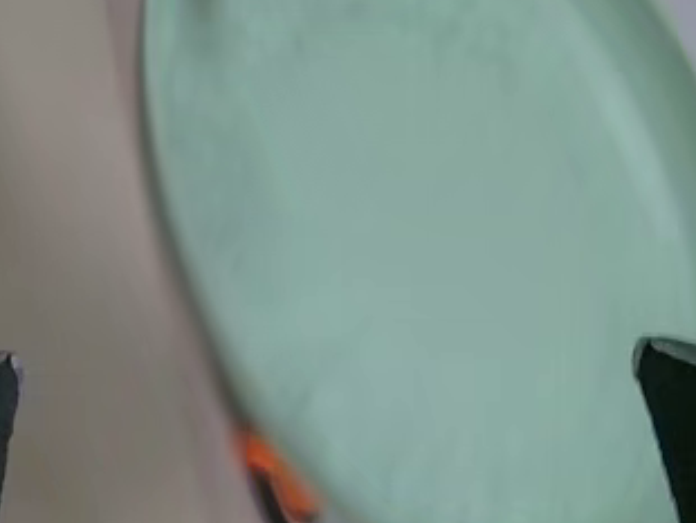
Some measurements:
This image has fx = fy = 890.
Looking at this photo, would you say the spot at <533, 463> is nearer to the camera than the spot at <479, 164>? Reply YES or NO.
YES
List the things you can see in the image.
A pale green plate-like object, a beige surface, a small orange and black item, and two dark gripper tips.
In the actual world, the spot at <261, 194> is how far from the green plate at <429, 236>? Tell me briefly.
Around 4.7 centimetres.
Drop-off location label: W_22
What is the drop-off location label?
The drop-off location label is W_22.
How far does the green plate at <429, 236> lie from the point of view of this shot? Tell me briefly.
Approximately 21.0 centimetres.
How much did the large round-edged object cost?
I can't tell its price from a photo.
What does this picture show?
It is a blurry close-up of a pale green, rounded plate-like object on a beige surface, with something orange and black partly showing at its edge and dark gripper tips at the sides.
